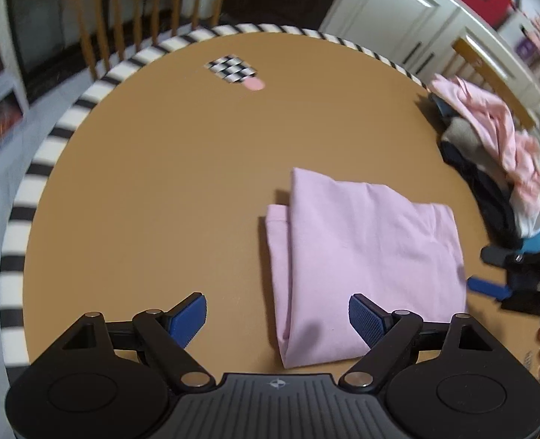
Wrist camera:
camera-to-surface at <247, 55> distance: 346 mm.
the surface at <298, 12> vs the surface at <360, 38> closest: The surface at <360, 38>.
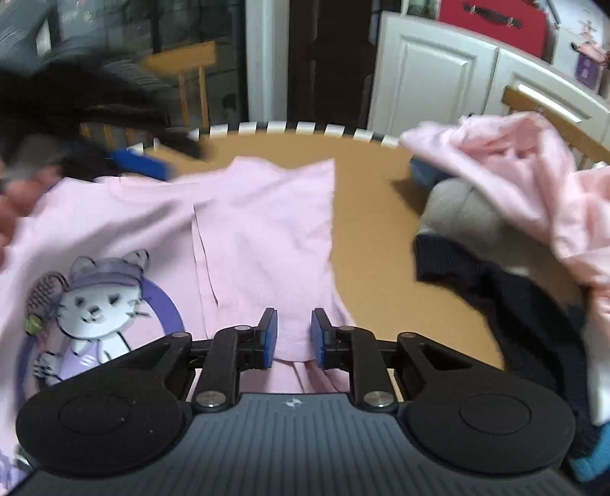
camera-to-surface at <305, 270> distance: 202 mm.
the surface at <453, 219> vs the surface at <101, 286> closest: The surface at <101, 286>.
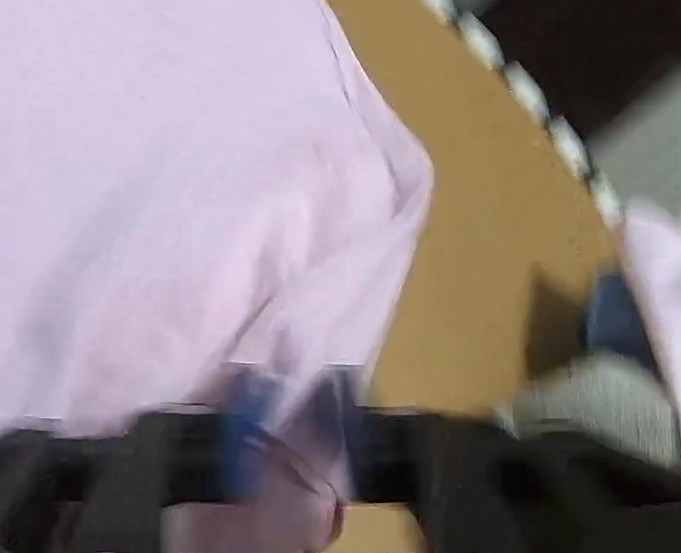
camera-to-surface at <613, 474> distance: 78 mm.
the surface at <380, 35> vs the surface at <447, 250> closest: The surface at <447, 250>.
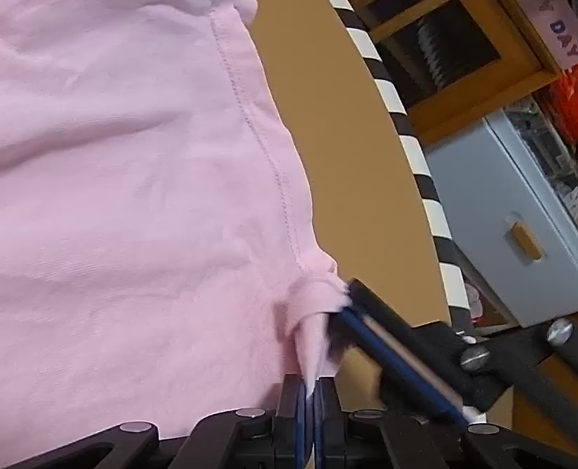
camera-to-surface at <383, 323> distance: 171 mm.
the surface at <140, 151> vs the surface at <263, 0> closest: The surface at <140, 151>.
